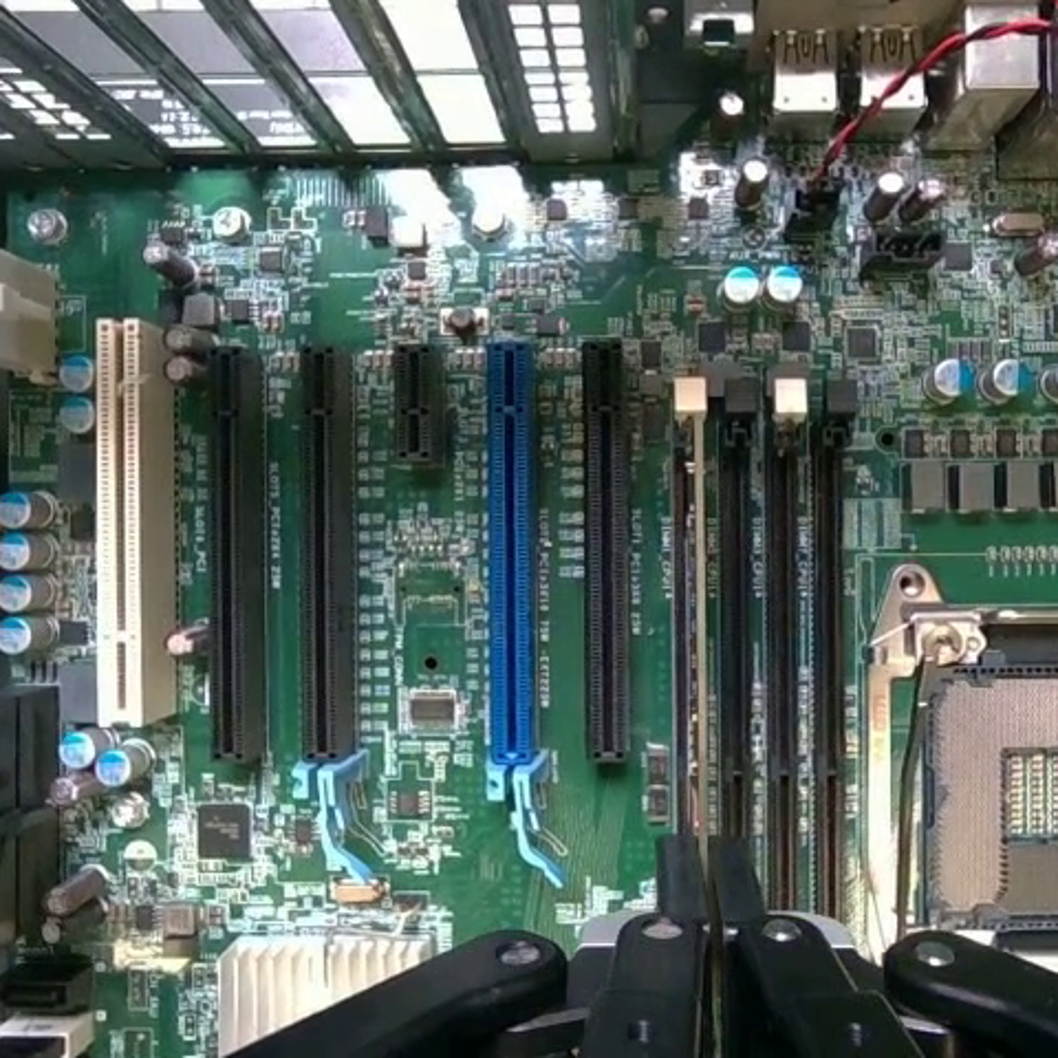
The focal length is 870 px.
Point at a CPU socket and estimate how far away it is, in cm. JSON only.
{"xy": [1028, 781], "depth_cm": 19.2}
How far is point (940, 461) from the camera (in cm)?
19.1
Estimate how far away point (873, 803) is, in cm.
19.2
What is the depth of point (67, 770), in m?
0.19
